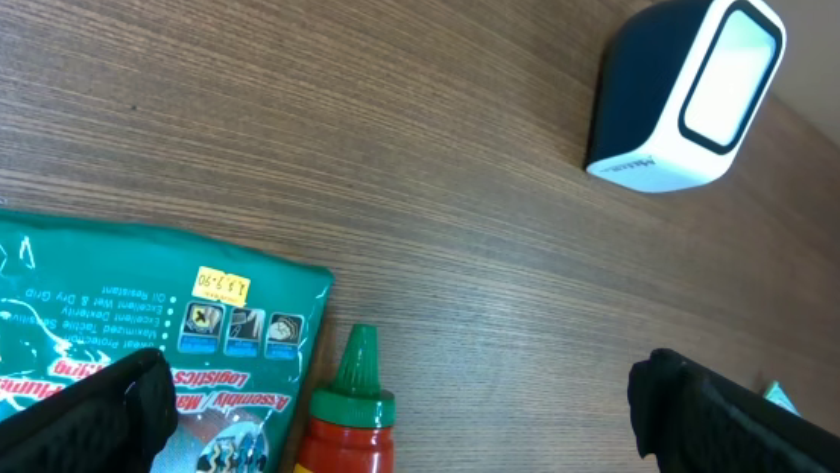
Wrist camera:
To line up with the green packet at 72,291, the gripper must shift left.
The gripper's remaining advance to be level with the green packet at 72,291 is 7.3 centimetres.
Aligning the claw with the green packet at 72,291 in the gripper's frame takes 12.1 centimetres to the left and 3.5 centimetres down.
